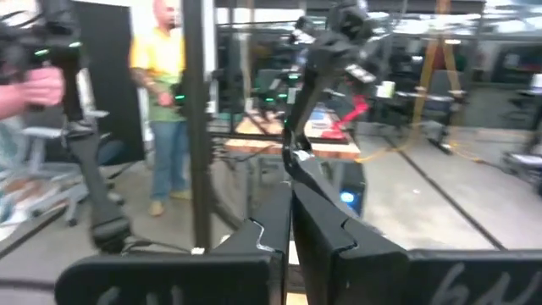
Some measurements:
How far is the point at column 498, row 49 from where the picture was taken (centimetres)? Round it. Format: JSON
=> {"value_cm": 408}
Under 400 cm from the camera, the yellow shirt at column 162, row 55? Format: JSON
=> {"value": true}
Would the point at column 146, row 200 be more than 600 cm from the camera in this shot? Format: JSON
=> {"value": false}
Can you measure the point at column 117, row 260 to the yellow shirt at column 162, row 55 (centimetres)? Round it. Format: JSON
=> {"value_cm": 224}
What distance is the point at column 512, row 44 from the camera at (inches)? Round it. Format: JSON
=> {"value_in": 158}
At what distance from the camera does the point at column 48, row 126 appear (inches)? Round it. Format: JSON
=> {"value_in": 80}
